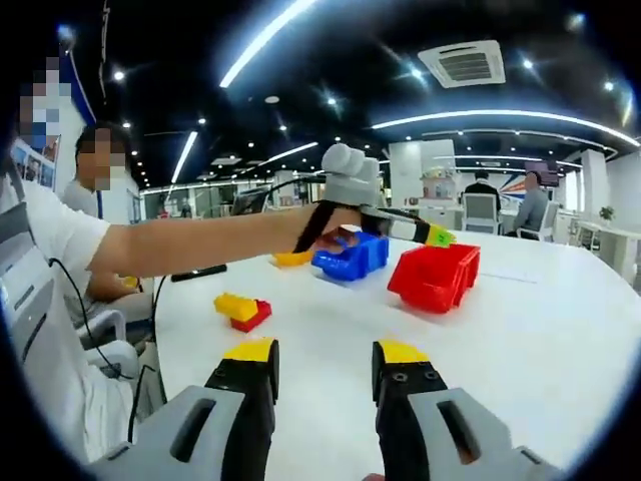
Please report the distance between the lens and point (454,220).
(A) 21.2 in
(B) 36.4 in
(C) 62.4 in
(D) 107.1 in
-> (D) 107.1 in
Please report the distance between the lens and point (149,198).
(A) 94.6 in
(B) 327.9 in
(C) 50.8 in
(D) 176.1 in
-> (D) 176.1 in
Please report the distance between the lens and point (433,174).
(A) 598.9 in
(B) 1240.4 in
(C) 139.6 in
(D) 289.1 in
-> (C) 139.6 in
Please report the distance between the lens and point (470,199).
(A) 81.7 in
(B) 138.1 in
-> (A) 81.7 in
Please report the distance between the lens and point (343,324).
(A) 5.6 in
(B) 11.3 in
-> (B) 11.3 in
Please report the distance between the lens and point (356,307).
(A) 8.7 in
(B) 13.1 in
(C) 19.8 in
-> (B) 13.1 in
